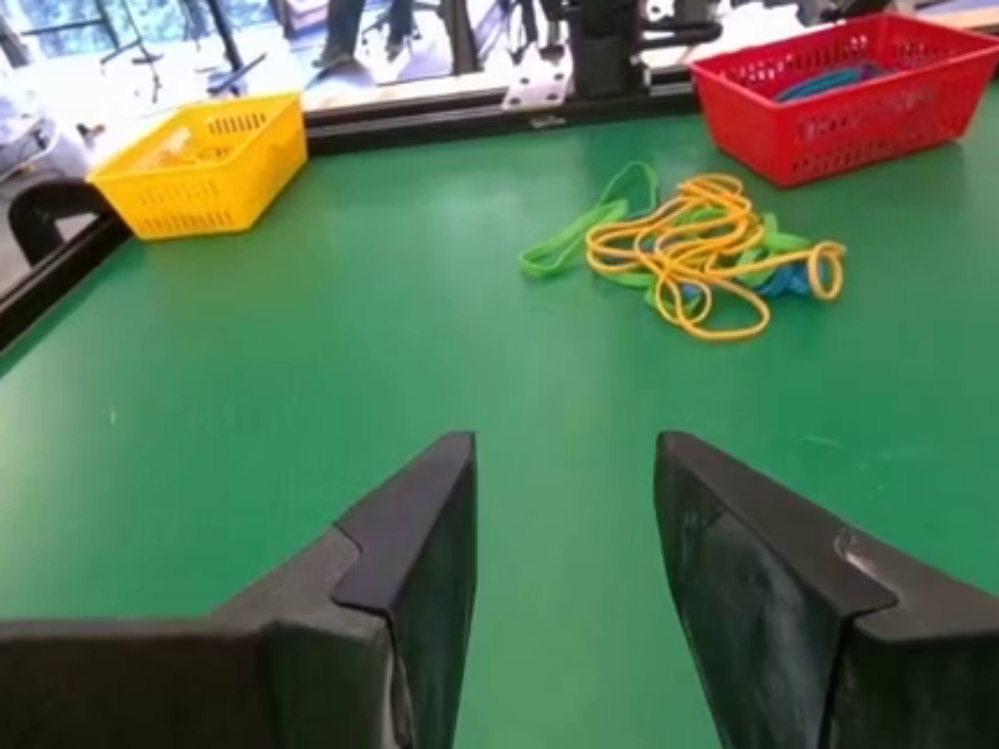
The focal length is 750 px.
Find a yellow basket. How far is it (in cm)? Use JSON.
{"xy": [193, 182], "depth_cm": 50.0}
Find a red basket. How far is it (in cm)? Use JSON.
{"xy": [805, 137], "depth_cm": 42.2}
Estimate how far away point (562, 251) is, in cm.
42.7
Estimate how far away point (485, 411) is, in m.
0.329
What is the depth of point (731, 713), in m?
0.081
